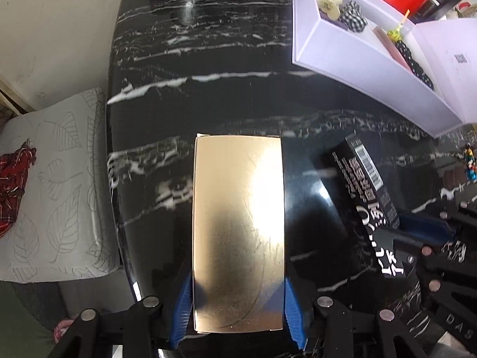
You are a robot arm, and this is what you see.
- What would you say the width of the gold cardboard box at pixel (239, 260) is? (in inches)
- It measures about 1.7 inches.
